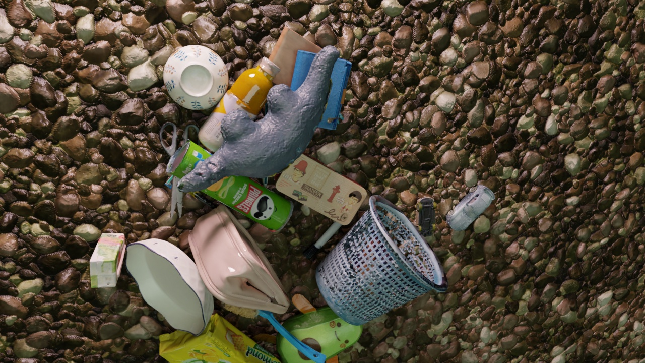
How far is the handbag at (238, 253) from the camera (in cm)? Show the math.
Edges: (212, 209), (281, 314)
Actual span across the view ≈ 23.3 cm
Span in the image = √((281 − 212)² + (314 − 209)²) = 126 px
Focal length ≈ 460 px
Depth = focal length × actual span / span in the image = 460 × 23.3 / 126 = 85.1 cm
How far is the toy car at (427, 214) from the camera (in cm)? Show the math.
Edges: (426, 197), (426, 236)
Actual span across the view ≈ 8.7 cm
Span in the image = 236 − 197 = 39 px
Depth = focal length × actual span / span in the image = 460 × 8.7 / 39 = 102.6 cm
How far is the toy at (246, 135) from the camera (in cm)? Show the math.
Edges: (178, 188), (330, 84)
Actual span across the view ≈ 31.8 cm
Span in the image = √((330 − 178)² + (188 − 84)²) = 184 px
Depth = focal length × actual span / span in the image = 460 × 31.8 / 184 = 79.5 cm
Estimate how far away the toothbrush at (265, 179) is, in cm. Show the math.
Edges: (265, 104), (265, 186)
Actual span across the view ≈ 15.8 cm
Span in the image = 186 − 104 = 82 px
Depth = focal length × actual span / span in the image = 460 × 15.8 / 82 = 88.6 cm
